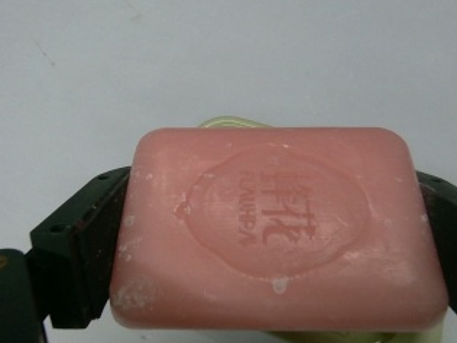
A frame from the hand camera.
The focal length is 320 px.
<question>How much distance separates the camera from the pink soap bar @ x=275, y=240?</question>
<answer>7.1 centimeters.</answer>
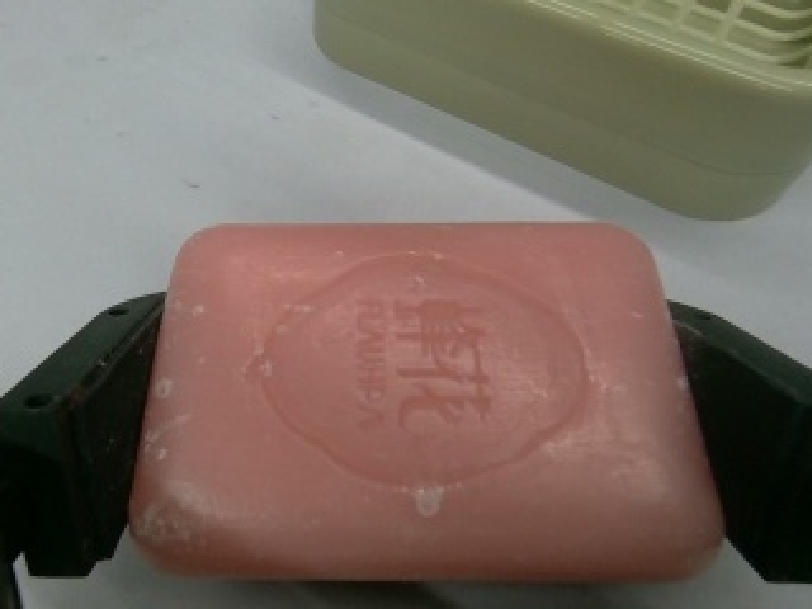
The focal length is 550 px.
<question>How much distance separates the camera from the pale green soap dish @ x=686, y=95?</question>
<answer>10.1 centimeters.</answer>
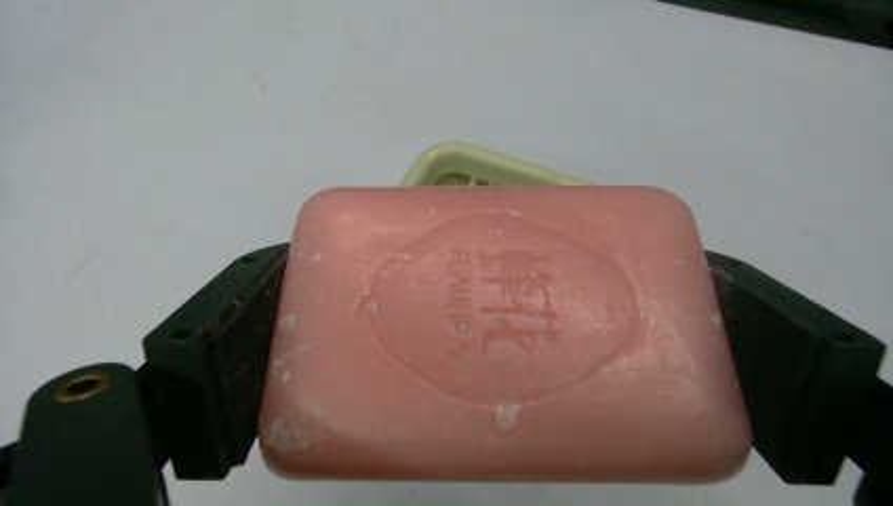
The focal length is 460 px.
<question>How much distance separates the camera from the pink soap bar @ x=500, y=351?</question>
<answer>7.1 centimeters.</answer>
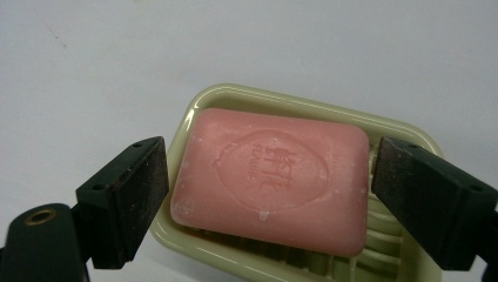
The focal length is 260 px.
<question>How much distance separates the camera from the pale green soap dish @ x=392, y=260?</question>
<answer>10.9 centimeters.</answer>
